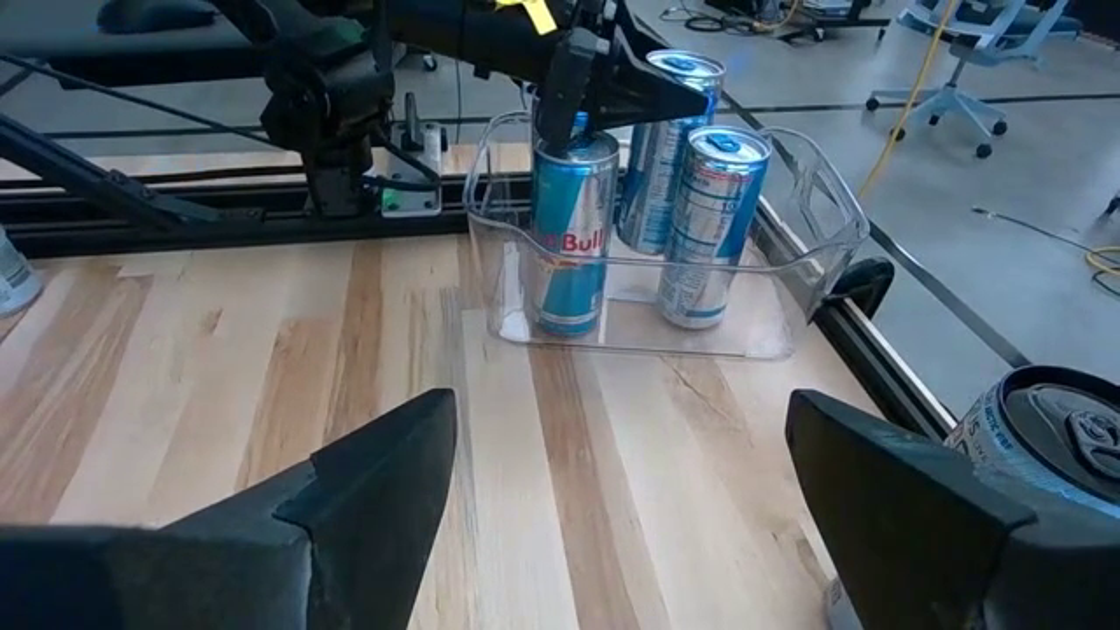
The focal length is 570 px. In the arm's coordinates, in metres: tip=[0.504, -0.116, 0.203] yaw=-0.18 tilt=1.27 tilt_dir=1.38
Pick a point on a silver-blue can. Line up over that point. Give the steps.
Silver-blue can: at (728, 149)
Going straight down, the gripper lands: below the picture
Offset right in the picture: about 0.089 m
Offset up in the picture: about 0.264 m
Picture right, in the arm's axes = (cos(yaw), sin(yaw)) = (cos(-0.18), sin(-0.18)) = (0.984, -0.179)
Picture up, in the arm's axes = (-sin(yaw), cos(yaw)) = (0.179, 0.984)
Move = offset right * picture right + offset up * picture up = 0.089 * (0.984, -0.179) + 0.264 * (0.179, 0.984) = (0.135, 0.244) m
New position = tip + move = (0.504, -0.116) + (0.135, 0.244) = (0.639, 0.128) m
Distance to move = sqrt(0.135^2 + 0.244^2) = 0.279 m
Already lined up (within 0.02 m)? 0.279 >= 0.02, so no
